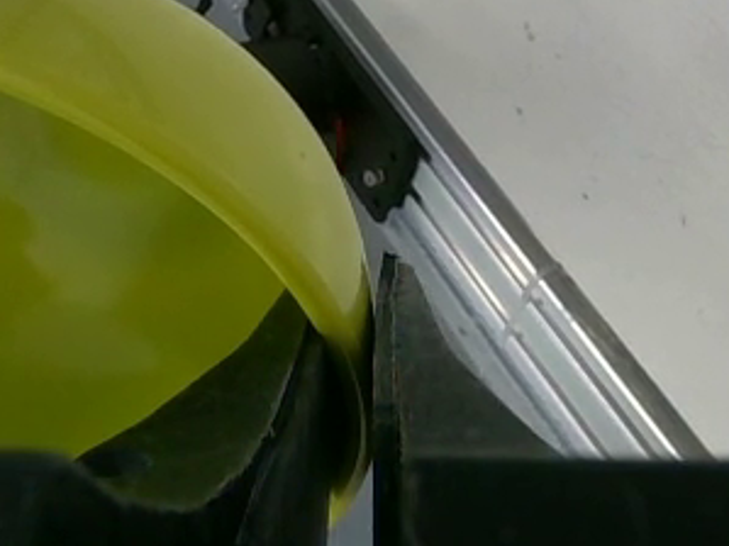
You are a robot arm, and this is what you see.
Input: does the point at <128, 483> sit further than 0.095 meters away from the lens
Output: no
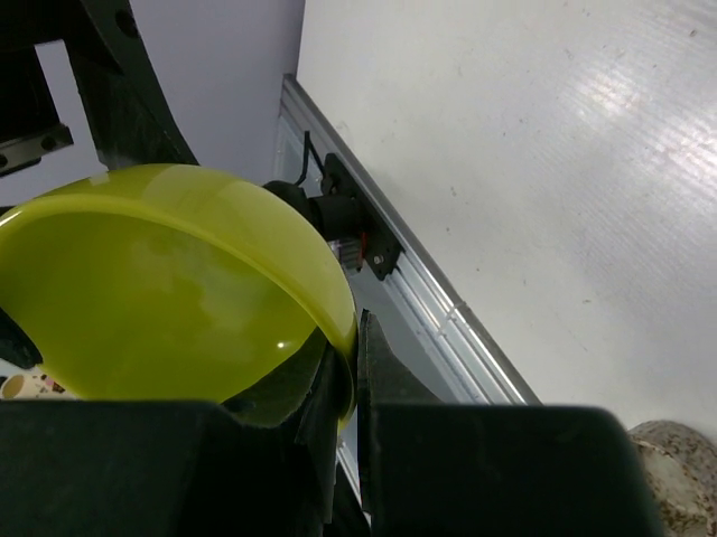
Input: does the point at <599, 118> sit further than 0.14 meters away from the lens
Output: yes
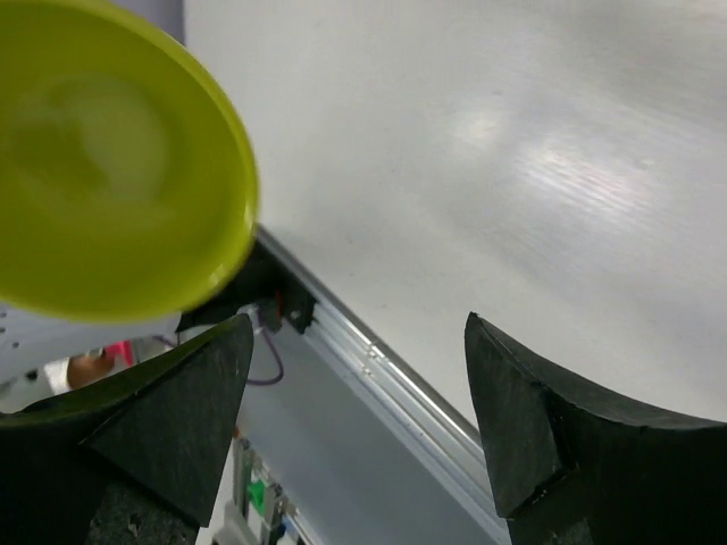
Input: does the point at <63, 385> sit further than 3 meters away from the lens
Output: no
